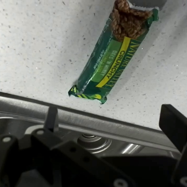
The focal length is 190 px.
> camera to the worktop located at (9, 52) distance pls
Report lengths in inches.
about 8 in
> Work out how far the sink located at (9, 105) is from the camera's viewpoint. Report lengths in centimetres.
about 25 cm
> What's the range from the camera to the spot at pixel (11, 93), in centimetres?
about 24 cm
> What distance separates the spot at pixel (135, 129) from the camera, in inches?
about 13 in
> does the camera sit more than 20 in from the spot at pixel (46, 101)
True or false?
false
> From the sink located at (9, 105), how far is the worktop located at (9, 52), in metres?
about 0.08 m
